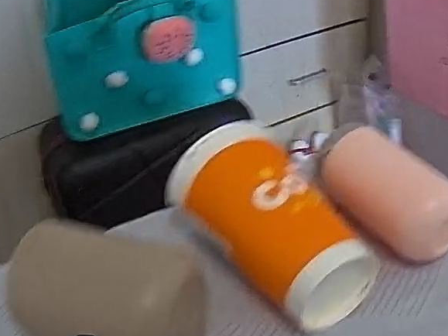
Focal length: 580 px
Which would need the larger protective sleeve, the teal bag at [141, 48] or the orange paper cup?
the teal bag
Scanned at equal distance, which of the teal bag at [141, 48] or the orange paper cup would fill more pixels of a time-of-flight sensor's image?
the teal bag
